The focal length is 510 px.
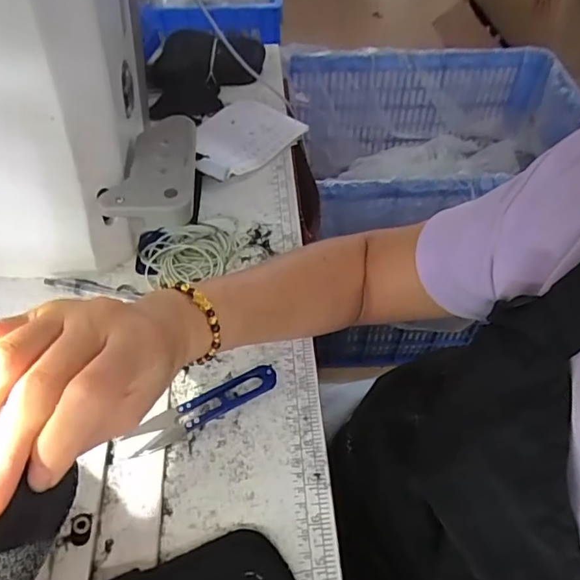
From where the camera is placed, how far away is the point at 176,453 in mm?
372

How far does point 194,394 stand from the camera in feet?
1.310

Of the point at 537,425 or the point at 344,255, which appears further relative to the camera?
the point at 344,255

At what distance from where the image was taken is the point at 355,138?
1.117 meters

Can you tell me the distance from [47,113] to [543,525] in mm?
364

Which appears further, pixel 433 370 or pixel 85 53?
pixel 433 370

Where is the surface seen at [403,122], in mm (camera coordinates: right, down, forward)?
(243, -357, 1080)

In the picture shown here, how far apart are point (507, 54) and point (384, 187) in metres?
0.456

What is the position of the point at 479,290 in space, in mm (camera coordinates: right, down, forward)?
(119, 1, 319)

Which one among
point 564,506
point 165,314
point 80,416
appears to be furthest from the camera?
point 165,314

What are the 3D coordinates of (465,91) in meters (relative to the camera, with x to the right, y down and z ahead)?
(0.360, -0.408, 1.037)

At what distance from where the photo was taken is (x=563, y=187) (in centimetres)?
25.4

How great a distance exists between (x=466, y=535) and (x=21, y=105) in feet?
1.184

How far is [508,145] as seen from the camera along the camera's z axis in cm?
101.1

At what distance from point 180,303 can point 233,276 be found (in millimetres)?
63

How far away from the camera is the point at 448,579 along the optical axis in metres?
0.269

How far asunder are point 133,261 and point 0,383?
0.293 metres

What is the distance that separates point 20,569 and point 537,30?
1568 mm

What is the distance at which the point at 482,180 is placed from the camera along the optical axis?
0.771 m

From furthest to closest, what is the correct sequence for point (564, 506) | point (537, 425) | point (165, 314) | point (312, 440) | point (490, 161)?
1. point (490, 161)
2. point (312, 440)
3. point (165, 314)
4. point (537, 425)
5. point (564, 506)

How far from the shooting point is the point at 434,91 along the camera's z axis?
1030mm

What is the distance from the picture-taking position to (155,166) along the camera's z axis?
410 mm

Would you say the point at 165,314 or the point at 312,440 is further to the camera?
the point at 312,440
